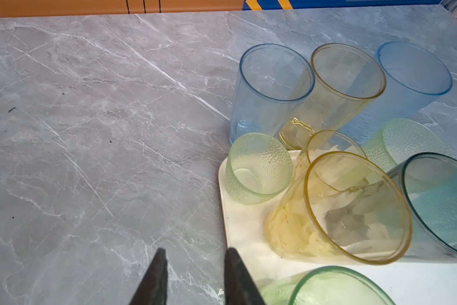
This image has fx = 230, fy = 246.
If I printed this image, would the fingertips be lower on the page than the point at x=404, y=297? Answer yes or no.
No.
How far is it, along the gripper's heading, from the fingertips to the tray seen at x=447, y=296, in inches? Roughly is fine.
Approximately 4 inches.
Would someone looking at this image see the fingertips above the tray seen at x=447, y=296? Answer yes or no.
Yes.
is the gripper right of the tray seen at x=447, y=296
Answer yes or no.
No
